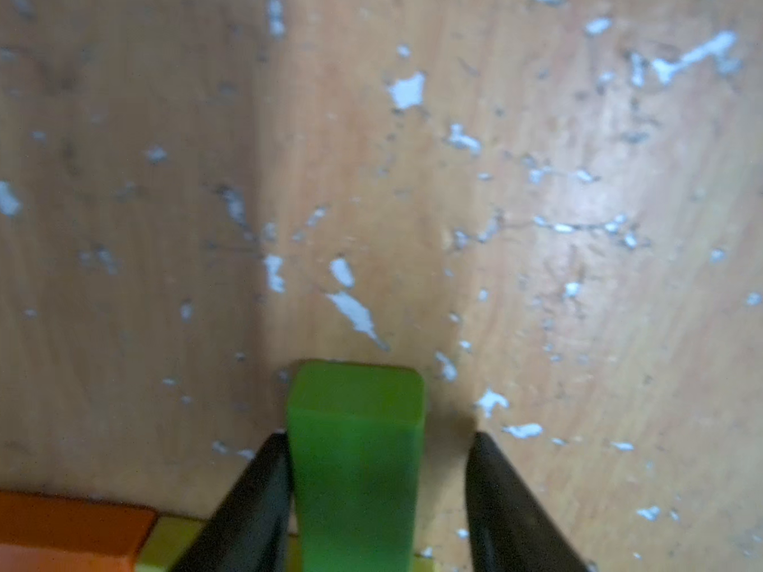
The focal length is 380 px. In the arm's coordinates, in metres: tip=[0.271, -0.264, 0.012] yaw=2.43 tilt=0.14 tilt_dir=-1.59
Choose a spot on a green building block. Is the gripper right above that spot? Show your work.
Green building block: pixel (356, 459)
Spot straight below the gripper: (373, 453)
Offset right in the image ≈ -0.003 m
Offset up in the image ≈ 0.009 m
Image right, in the arm's axes = (cos(yaw), sin(yaw)) = (cos(2.43), sin(2.43)) = (-0.757, 0.653)
Image up, in the arm's axes = (-sin(yaw), cos(yaw)) = (-0.653, -0.757)
Move = offset right × image right + offset up × image up = -0.003 × (-0.757, 0.653) + 0.009 × (-0.653, -0.757) = (-0.004, -0.009) m
Goal = tip + move = (0.271, -0.264) + (-0.004, -0.009) = (0.267, -0.273) m
Distance to move = √((-0.004)² + (-0.009)²) = 0.010 m
Lined up (within 0.02 m)? 0.010 < 0.02, so yes
